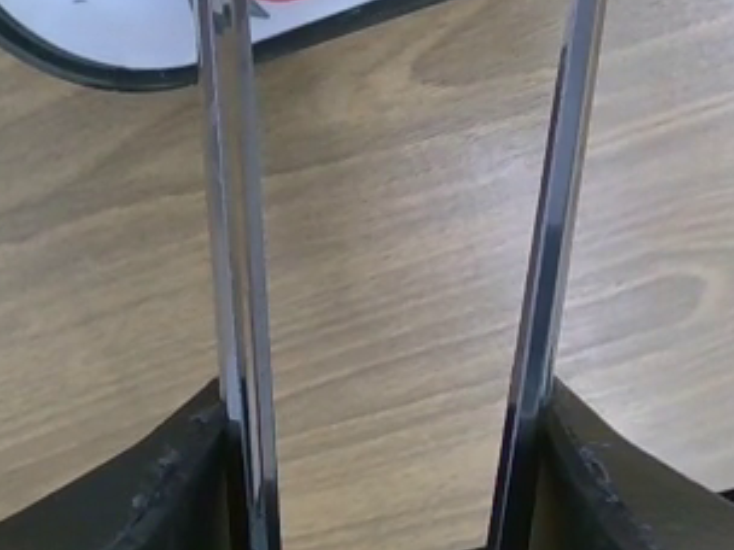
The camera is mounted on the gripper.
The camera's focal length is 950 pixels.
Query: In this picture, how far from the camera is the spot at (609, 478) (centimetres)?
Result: The camera is 9.6 cm from the spot at (609, 478).
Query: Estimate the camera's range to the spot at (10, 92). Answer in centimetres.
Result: The camera is 22.0 cm from the spot at (10, 92).
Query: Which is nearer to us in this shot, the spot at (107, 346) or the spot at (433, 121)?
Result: Closer: the spot at (433, 121)
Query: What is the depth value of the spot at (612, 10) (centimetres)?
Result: I'd say 20.4 cm.
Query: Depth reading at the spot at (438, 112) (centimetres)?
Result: I'd estimate 21.7 cm.
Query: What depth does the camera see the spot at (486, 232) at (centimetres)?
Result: The camera is 23.0 cm from the spot at (486, 232).
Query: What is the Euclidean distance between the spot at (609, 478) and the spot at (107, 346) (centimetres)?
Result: Around 18.0 cm, point to point.
